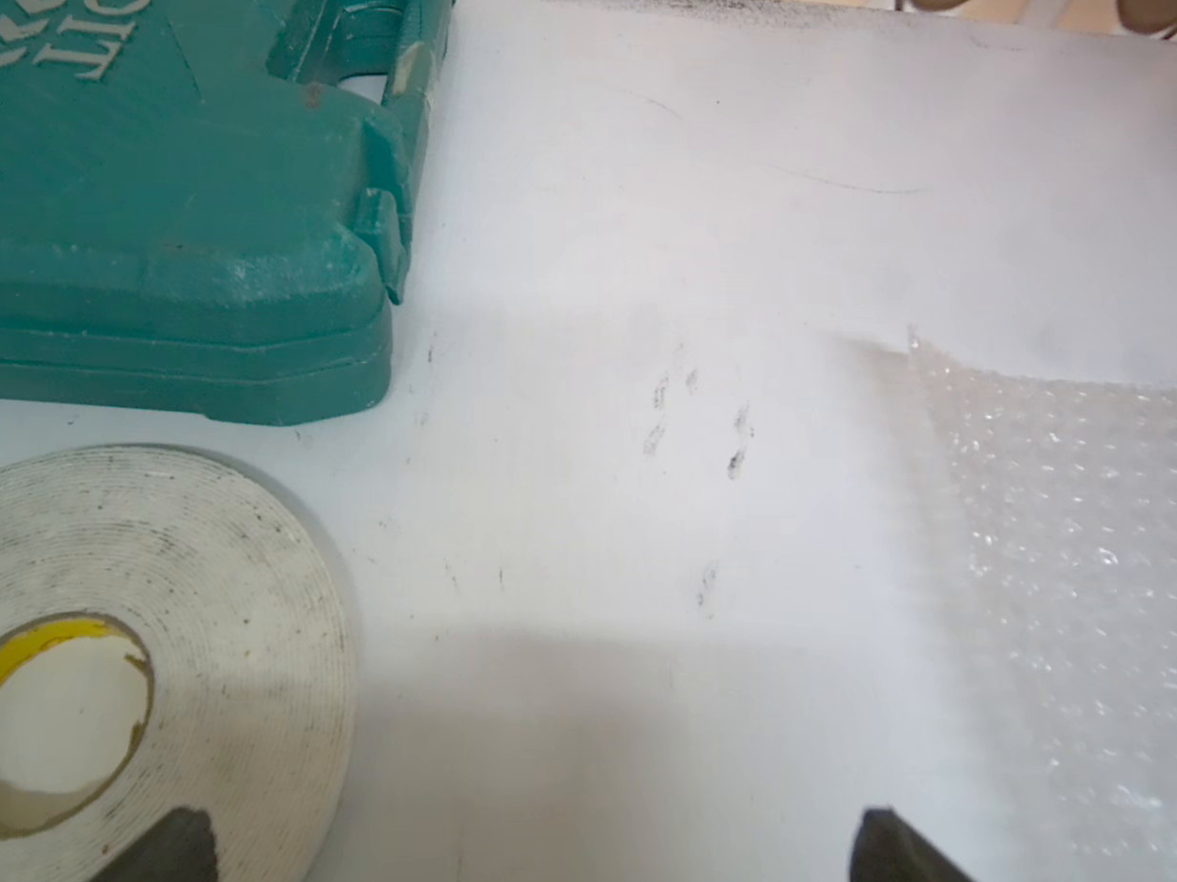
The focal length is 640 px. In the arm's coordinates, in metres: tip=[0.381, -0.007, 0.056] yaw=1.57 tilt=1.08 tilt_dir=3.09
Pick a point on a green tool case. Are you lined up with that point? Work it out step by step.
Green tool case: pixel (2, 155)
Where the gripper would land if it went straight down: (511, 868)
Offset right in the image: about -0.123 m
Offset up in the image: about 0.127 m
Image right, in the arm's axes = (cos(yaw), sin(yaw)) = (cos(1.57), sin(1.57)) = (0.001, 1.000)
Image up, in the arm's axes = (-sin(yaw), cos(yaw)) = (-1.000, 0.001)
Move = offset right * image right + offset up * image up = -0.123 * (0.001, 1.000) + 0.127 * (-1.000, 0.001) = (-0.127, -0.123) m
Target = tip + move = (0.381, -0.007) + (-0.127, -0.123) = (0.254, -0.130) m
Distance to move = sqrt((-0.127)^2 + (-0.123)^2) = 0.177 m
Lined up (within 0.02 m)? 0.177 >= 0.02, so no
